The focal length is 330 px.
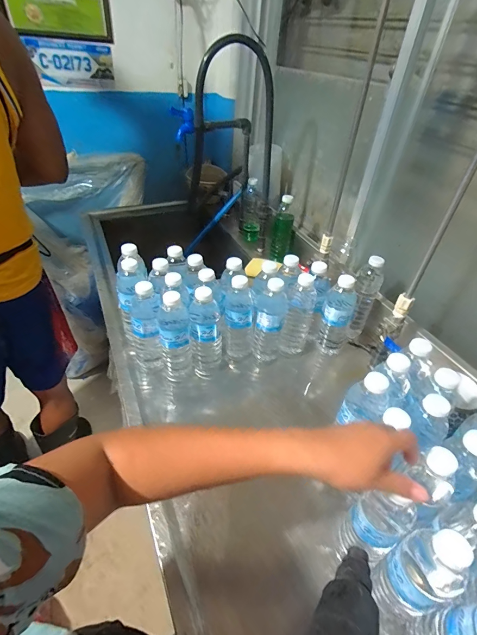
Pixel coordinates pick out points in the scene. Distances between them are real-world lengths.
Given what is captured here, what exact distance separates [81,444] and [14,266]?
628 mm

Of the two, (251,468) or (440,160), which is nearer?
(251,468)

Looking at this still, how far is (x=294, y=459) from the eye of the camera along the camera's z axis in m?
0.316

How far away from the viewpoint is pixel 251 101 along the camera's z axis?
51.71 inches

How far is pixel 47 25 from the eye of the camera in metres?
1.167

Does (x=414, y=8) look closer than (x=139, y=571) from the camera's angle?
Yes

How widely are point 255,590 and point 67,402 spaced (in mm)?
929

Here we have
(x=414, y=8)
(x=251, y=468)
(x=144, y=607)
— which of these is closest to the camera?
(x=251, y=468)

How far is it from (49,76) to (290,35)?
35.69 inches

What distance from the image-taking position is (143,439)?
1.102ft

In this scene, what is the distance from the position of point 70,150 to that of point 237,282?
1.052 metres

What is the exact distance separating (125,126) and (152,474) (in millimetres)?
1388

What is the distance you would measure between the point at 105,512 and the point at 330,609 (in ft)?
0.745

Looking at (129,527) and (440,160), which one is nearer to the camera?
(440,160)

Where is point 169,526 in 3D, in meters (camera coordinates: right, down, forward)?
(-0.100, 0.305, 0.482)

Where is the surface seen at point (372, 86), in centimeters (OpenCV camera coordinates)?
(32.2, -55.7, 79.3)

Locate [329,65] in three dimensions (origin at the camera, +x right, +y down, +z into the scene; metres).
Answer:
(0.363, -1.004, 1.315)

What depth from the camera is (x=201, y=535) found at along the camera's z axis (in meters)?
0.481

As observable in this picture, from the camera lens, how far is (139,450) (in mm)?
326

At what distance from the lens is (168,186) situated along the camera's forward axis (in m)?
1.537

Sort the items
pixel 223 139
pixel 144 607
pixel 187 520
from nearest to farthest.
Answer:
pixel 187 520 → pixel 144 607 → pixel 223 139

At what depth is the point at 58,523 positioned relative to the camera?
246 millimetres

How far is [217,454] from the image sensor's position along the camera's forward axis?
315 mm
